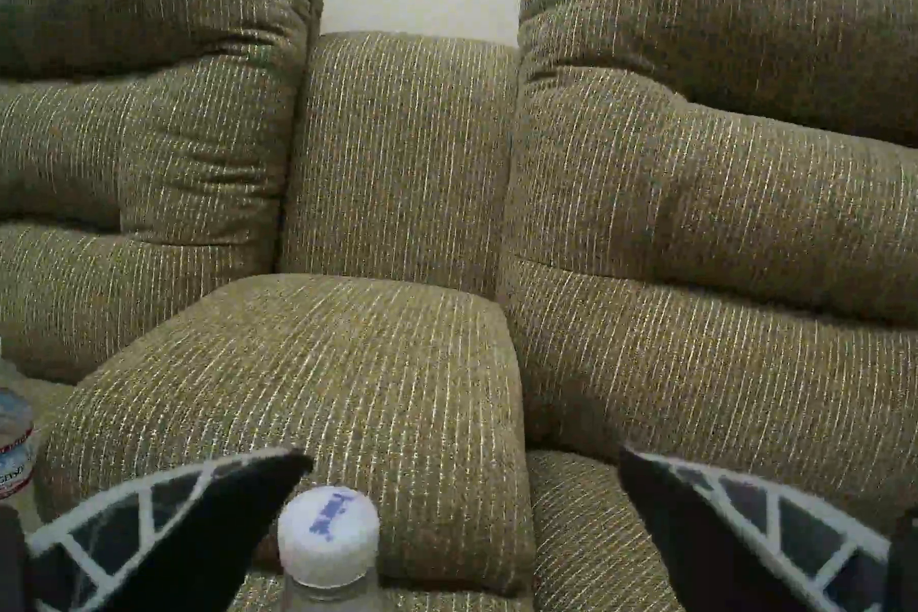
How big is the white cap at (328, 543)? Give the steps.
Actual size ~ 3.5 cm
Edge pixels: (328, 486), (328, 587)
Apparent size = 587 - 486 = 101 px
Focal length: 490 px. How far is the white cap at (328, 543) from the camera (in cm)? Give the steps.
Distance from the camera = focal length * actual size / apparent size = 490 * 3.5 / 101 = 17.0 cm
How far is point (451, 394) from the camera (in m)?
0.328
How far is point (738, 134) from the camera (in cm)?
47.5
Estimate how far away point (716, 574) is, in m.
0.076
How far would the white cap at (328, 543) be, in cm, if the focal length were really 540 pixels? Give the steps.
Distance from the camera = focal length * actual size / apparent size = 540 * 3.5 / 101 = 18.7 cm
